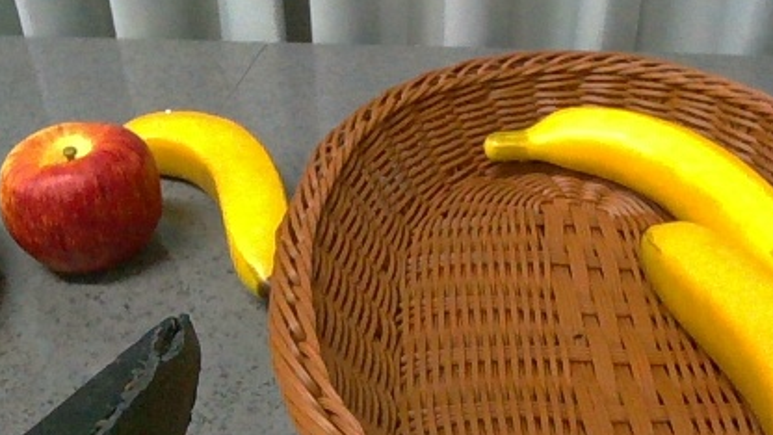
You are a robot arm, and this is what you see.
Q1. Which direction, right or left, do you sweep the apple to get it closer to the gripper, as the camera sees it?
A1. Right.

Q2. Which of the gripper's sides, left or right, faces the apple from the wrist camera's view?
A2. Left.

